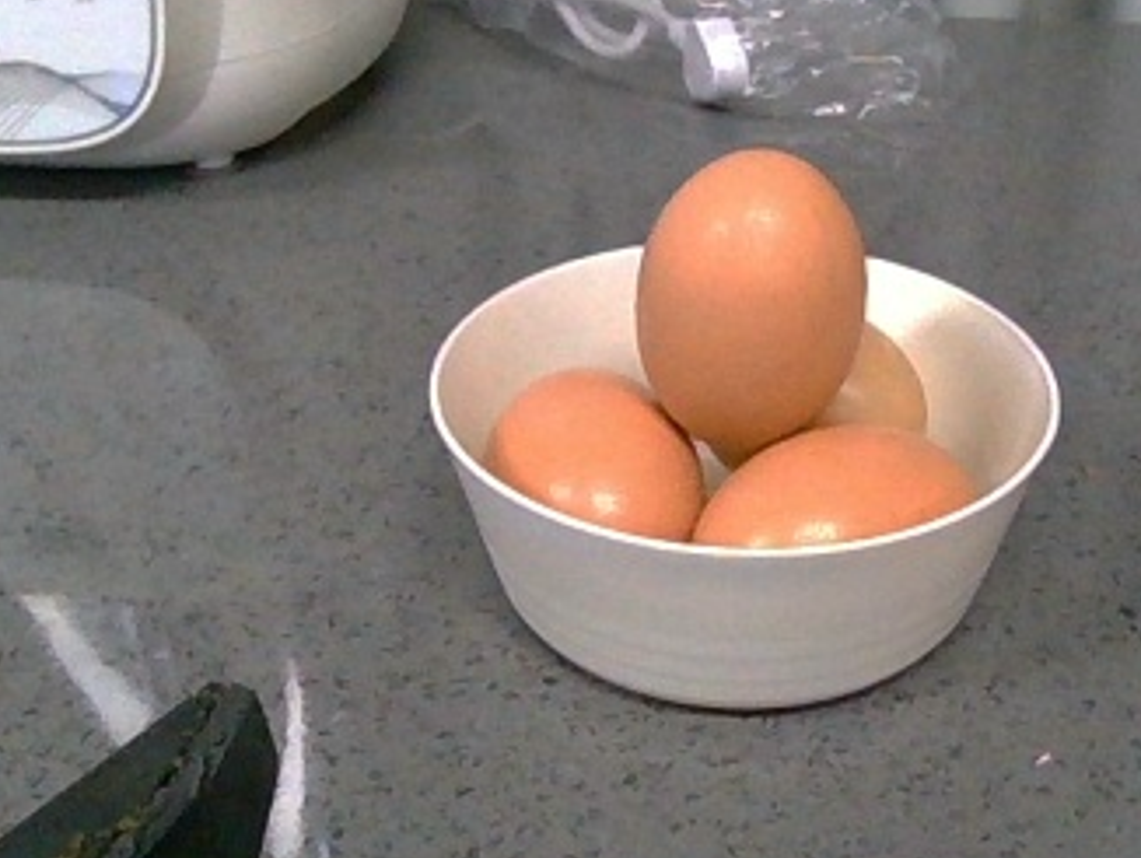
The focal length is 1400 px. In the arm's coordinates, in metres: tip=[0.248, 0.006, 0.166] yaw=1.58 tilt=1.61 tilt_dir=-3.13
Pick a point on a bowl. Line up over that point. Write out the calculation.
Bowl: pixel (747, 590)
Going straight down, the gripper lands: below the picture
Offset right in the picture: about -0.002 m
Offset up in the picture: about 0.108 m
Picture right, in the arm's axes = (cos(yaw), sin(yaw)) = (cos(1.58), sin(1.58)) = (-0.009, 1.000)
Picture up, in the arm's axes = (-sin(yaw), cos(yaw)) = (-1.000, -0.009)
Move = offset right * picture right + offset up * picture up = -0.002 * (-0.009, 1.000) + 0.108 * (-1.000, -0.009) = (-0.108, -0.003) m
Target = tip + move = (0.248, 0.006) + (-0.108, -0.003) = (0.140, 0.003) m
Length of the move = sqrt((-0.108)^2 + (-0.003)^2) = 0.108 m
Lined up before moving (within 0.02 m)? 0.108 >= 0.02, so no
